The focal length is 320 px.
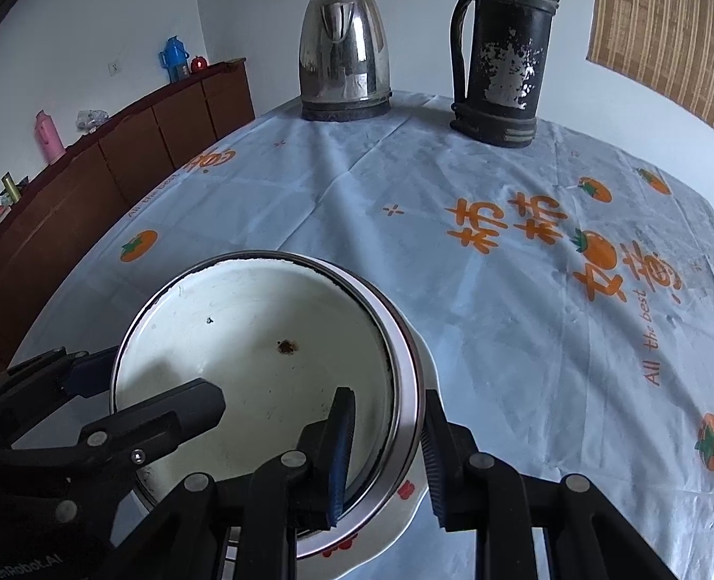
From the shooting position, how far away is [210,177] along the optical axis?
1.287 ft

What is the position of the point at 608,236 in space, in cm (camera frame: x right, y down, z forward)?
(27.0, -6.5, 27.0)

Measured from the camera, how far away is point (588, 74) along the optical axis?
3.216ft

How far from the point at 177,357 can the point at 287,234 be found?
0.18 meters

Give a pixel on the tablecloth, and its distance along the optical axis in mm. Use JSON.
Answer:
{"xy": [327, 206], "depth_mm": 314}

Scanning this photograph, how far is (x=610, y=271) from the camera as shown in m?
0.24

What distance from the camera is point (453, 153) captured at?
37.9 cm

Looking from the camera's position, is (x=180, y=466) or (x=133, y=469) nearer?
(x=133, y=469)

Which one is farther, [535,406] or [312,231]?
[312,231]

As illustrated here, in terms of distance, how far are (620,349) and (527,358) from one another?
89 millimetres

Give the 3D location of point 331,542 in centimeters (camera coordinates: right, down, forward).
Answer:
(-1.1, 8.4, 8.4)

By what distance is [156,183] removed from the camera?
5.465 ft

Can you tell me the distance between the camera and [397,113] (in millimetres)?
496

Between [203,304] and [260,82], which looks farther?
[260,82]

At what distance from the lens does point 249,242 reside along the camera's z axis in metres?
0.29

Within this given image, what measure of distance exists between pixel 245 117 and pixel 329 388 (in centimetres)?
254.0

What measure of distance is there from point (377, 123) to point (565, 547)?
53.2cm

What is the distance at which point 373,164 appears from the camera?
1.206 ft
